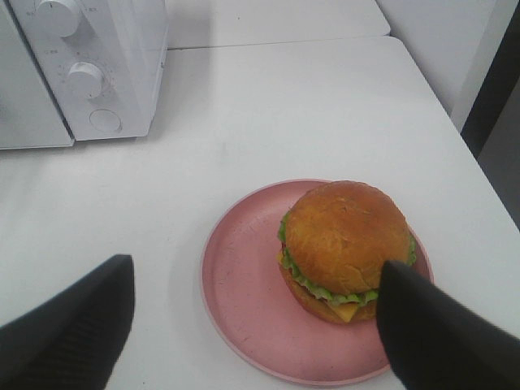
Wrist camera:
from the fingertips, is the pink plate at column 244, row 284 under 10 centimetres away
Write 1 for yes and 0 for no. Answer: 0
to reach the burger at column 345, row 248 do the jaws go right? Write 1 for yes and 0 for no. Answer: 1
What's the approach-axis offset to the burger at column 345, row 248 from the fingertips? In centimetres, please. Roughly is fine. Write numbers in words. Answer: Seventeen centimetres.
